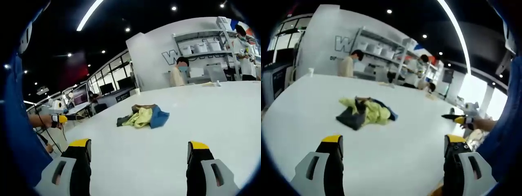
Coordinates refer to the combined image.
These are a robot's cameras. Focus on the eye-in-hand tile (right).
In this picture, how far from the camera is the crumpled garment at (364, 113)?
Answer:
35 centimetres
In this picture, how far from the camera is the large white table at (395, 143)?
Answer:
29 centimetres
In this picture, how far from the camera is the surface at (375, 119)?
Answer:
35 centimetres
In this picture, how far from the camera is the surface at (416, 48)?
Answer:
343 centimetres
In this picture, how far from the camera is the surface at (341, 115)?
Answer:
31 centimetres
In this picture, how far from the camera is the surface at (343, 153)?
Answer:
18 centimetres
